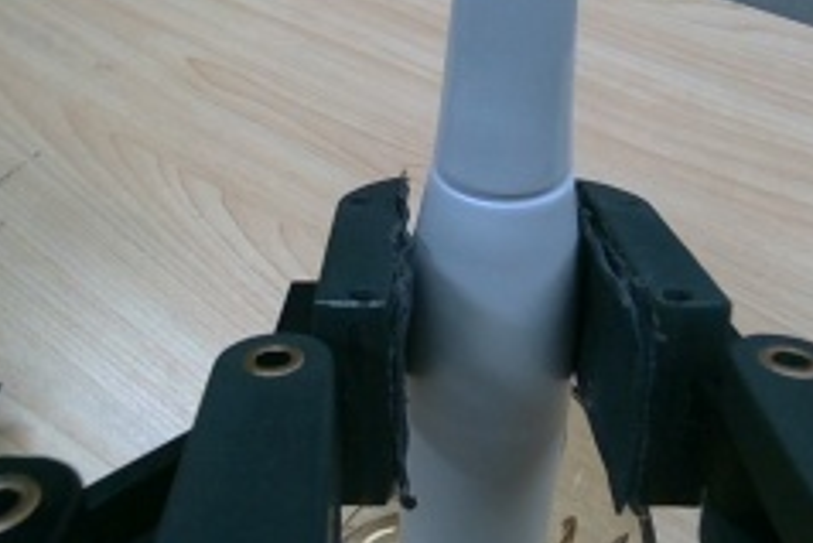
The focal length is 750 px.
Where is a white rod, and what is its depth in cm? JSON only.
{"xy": [497, 216], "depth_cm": 8.6}
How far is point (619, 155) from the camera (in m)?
0.310
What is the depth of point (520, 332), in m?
0.090
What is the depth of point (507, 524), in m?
0.107
